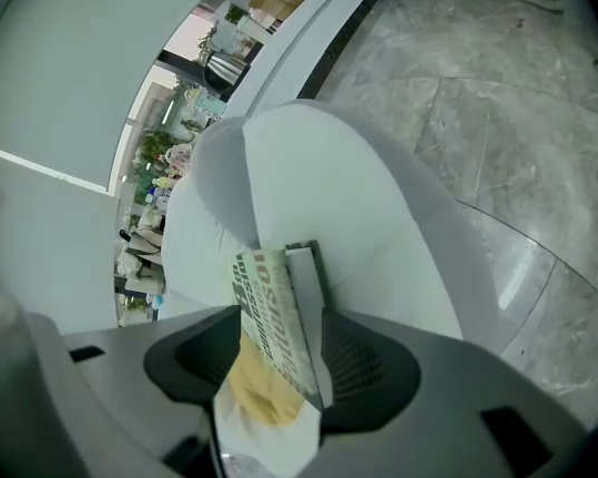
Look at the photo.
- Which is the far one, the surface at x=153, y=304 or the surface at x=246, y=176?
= surface at x=153, y=304
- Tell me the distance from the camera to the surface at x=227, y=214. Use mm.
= 347
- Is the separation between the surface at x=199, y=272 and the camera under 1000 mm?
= yes
